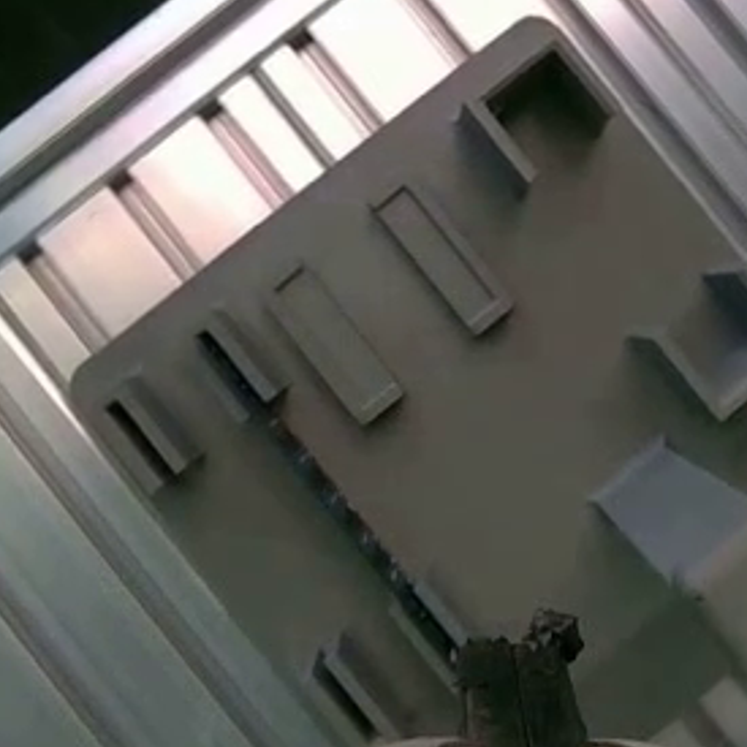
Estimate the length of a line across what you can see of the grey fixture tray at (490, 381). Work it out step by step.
Physical size ≈ 21.7 cm
Edge pixels: (297, 195), (693, 696)
Size in pixels = √((693 - 297)² + (696 - 195)²) = 639 px
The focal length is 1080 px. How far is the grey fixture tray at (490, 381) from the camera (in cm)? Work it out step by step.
Distance = focal length × physical size / size in pixels = 1080 × 21.7 / 639 = 36.7 cm
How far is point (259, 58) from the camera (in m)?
0.378
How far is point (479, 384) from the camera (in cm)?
36.4
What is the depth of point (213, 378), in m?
0.357
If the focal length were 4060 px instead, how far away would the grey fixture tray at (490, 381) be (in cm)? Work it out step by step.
Distance = focal length × physical size / size in pixels = 4060 × 21.7 / 639 = 137.9 cm
